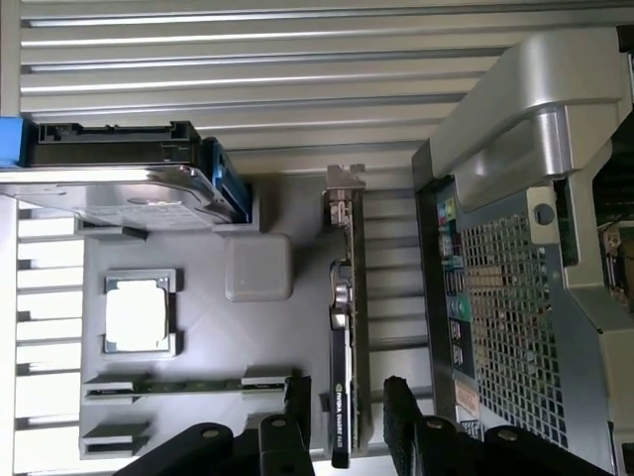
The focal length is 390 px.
Question: Compare the depth of point 485,309 and point 576,405. Which is farther? Answer in JSON.
Answer: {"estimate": "point 485,309"}

Question: the silver hard drive at 139,193 vs the gpu at 342,327, which is further away
Answer in JSON.
Answer: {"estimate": "gpu"}

Question: What's the distance from my viewpoint to the square processor at 139,312 (inches)? Answer in JSON.
Answer: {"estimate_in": 11.1}

Question: depth from camera for point 50,68
[inches] Answer in JSON.
Answer: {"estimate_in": 12.8}

Question: Can you tell how far the silver bracket at 344,189 is from the camera (inches)? Answer in JSON.
Answer: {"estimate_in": 7.8}

Question: what depth is point 287,340 at
[inches] Answer in JSON.
Answer: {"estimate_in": 11.8}

Question: Find the distance between point 610,132 and the camera. [inches] Answer in JSON.
Answer: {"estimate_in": 6.0}

Question: Need depth of point 28,181 from the camera. [inches] Answer in JSON.
Answer: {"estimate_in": 6.3}

